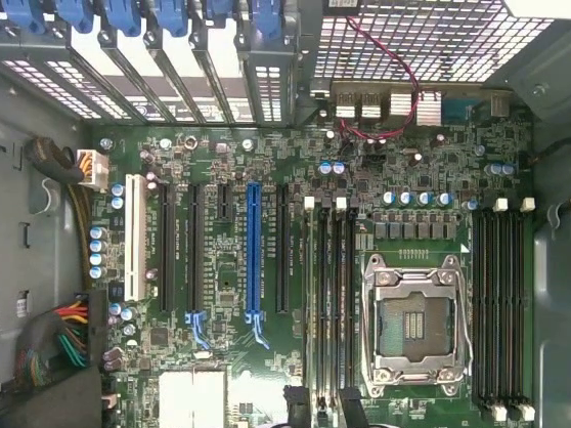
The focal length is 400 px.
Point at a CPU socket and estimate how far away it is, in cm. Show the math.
Position in the image: (414, 342)
Edges: (413, 268), (416, 384)
Span in the image = sqrt((416 - 413)^2 + (384 - 268)^2) = 116 px
Real span: about 8.3 cm
Depth = focal length * real span / span in the image = 400 * 8.3 / 116 = 28.6 cm
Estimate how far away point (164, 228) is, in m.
0.278
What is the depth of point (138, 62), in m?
0.197
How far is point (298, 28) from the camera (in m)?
0.183
